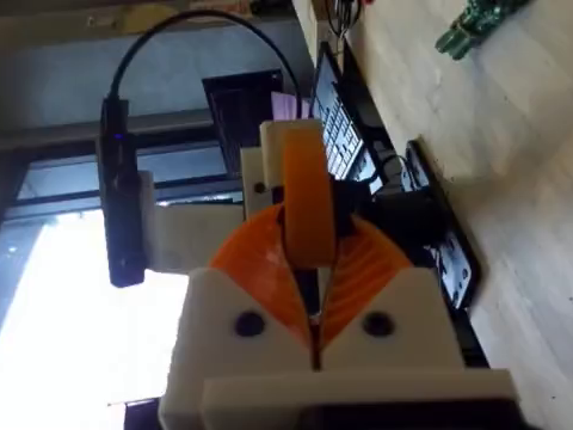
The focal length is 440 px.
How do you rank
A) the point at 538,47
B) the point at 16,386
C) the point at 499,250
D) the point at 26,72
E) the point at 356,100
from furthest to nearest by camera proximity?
the point at 26,72
the point at 16,386
the point at 356,100
the point at 499,250
the point at 538,47

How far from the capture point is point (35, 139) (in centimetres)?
306.0

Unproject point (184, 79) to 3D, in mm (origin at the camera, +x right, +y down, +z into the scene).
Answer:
(-700, -935, 3022)

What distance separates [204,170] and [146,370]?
4.728 ft

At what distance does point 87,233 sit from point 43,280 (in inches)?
15.23

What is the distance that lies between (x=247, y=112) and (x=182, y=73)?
1.11 m

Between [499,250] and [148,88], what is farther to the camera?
[148,88]

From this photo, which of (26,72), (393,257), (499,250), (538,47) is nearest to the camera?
(393,257)

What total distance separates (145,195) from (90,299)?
2.68 meters

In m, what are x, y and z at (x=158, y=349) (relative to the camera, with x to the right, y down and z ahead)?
(-0.766, 0.805, 2.659)

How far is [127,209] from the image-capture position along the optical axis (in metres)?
0.34

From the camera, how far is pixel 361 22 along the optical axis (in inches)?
30.60

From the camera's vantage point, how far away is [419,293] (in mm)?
147

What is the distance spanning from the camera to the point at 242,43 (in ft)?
9.58

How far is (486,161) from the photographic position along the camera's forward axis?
0.38 m

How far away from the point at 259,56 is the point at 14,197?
190.8 centimetres

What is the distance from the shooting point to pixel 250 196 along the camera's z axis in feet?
1.08

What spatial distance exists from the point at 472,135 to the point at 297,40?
2.78m

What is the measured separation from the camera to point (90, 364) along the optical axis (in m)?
2.60

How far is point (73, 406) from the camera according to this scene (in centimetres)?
250.8

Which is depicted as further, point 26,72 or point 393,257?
point 26,72

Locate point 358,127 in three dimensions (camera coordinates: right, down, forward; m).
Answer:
(0.135, -0.164, 0.806)
